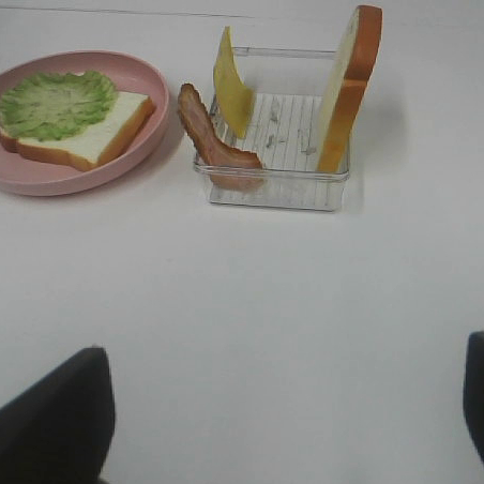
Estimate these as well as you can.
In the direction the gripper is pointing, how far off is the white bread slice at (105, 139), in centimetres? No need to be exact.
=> About 41 cm
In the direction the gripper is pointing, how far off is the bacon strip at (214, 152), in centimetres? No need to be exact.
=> About 36 cm
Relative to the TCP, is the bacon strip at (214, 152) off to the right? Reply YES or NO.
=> NO
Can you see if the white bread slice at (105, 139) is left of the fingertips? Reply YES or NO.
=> YES
